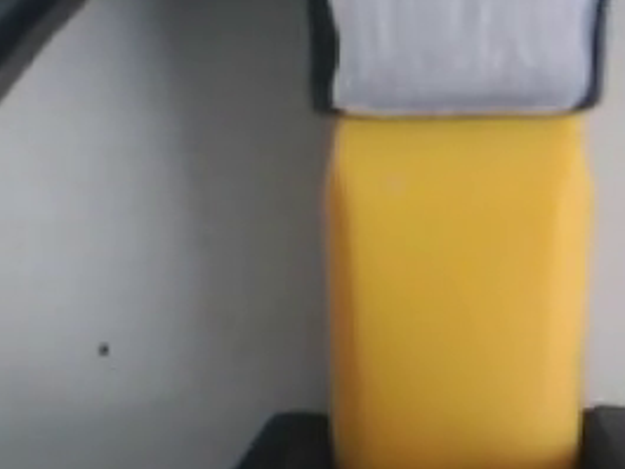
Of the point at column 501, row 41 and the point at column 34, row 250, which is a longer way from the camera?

The point at column 34, row 250

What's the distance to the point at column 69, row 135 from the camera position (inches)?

About 5.2 inches

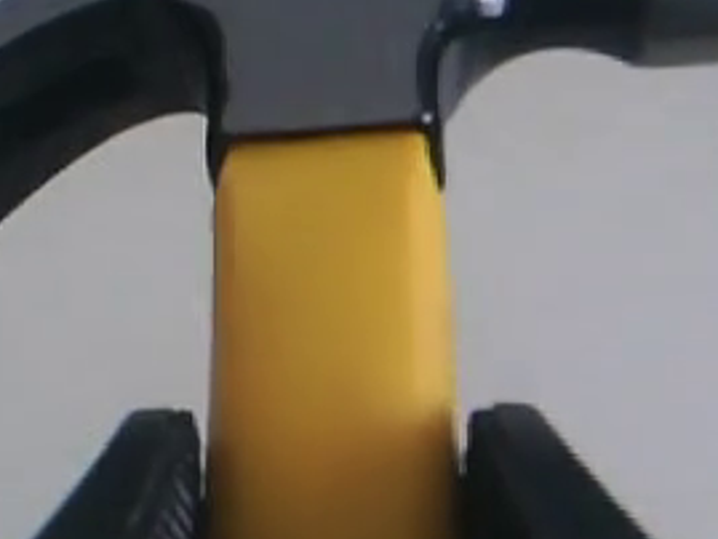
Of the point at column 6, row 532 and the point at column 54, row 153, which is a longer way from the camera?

The point at column 6, row 532

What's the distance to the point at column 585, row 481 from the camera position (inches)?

About 4.0 inches

